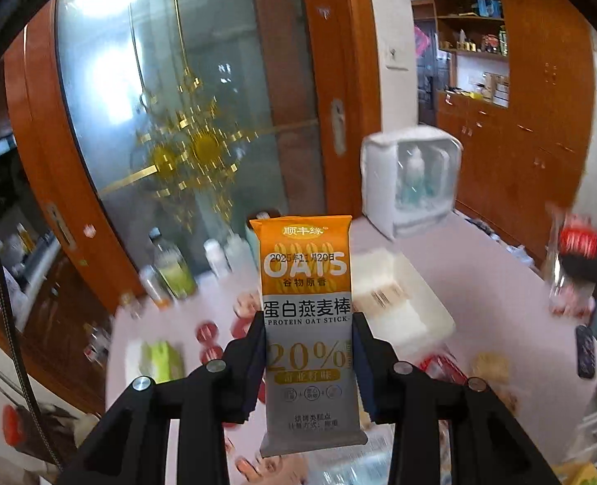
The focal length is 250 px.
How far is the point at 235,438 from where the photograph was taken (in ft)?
1.097

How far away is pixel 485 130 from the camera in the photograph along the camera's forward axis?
1.459m

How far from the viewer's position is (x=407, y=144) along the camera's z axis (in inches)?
22.22

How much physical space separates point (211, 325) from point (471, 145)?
2.238m

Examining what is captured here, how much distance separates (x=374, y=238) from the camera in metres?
0.723

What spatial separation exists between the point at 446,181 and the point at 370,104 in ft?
0.992

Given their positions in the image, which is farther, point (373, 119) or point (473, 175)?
point (473, 175)

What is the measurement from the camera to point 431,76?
2.093m

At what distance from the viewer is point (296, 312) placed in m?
0.107

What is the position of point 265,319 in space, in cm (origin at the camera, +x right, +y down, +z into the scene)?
(-1.5, 3.3, 10.7)

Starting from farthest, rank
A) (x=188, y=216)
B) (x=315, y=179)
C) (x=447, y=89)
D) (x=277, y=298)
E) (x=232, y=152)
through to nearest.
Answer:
(x=447, y=89), (x=315, y=179), (x=188, y=216), (x=232, y=152), (x=277, y=298)

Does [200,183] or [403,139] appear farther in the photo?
[200,183]

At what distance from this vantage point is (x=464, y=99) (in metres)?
1.511

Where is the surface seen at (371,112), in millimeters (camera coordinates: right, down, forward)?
(201, -366, 625)

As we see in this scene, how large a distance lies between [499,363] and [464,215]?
6.821 ft

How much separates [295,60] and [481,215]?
2099mm

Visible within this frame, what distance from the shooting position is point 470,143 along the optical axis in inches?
65.58

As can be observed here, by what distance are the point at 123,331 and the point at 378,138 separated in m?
0.834

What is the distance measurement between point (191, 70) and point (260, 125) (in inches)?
9.00

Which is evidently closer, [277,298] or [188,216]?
[277,298]

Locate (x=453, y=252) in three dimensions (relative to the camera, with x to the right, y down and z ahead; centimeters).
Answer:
(44.1, 2.3, 62.9)

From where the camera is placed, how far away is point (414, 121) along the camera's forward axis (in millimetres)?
697

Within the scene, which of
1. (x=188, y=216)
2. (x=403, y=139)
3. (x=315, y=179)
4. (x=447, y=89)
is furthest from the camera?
(x=447, y=89)
